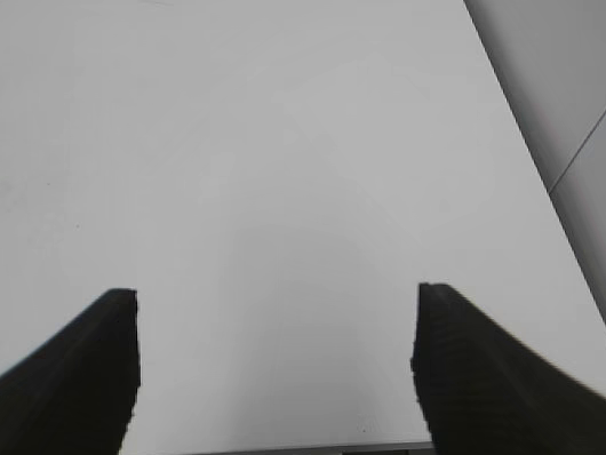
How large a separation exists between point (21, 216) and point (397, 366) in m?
0.293

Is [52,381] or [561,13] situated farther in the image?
[561,13]

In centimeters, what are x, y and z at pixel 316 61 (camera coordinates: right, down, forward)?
(1.3, -16.2, 54.1)

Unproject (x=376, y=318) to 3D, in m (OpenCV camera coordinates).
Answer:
(0.051, 0.063, 0.395)

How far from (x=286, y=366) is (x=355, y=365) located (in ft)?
0.149

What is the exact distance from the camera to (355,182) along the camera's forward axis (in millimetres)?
461

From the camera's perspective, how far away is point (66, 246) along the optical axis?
0.406 metres

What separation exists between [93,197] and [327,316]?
20.2 cm

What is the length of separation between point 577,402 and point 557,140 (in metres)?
0.455

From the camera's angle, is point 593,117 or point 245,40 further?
point 245,40

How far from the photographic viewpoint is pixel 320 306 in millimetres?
397

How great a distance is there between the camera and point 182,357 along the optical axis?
36.9 centimetres

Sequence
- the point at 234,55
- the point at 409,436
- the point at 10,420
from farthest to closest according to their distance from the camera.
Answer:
the point at 234,55
the point at 409,436
the point at 10,420

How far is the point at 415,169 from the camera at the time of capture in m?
0.473

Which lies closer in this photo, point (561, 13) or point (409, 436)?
point (409, 436)

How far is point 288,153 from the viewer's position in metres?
0.473

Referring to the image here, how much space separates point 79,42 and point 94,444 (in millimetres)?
514

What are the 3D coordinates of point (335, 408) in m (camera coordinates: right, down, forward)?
(0.020, 0.114, 0.360)

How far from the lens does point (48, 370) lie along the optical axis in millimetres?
84

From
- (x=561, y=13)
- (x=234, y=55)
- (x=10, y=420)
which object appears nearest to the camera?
(x=10, y=420)

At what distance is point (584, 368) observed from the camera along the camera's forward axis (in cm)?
38.7

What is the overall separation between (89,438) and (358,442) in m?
0.286

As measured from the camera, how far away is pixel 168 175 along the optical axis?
17.68 inches
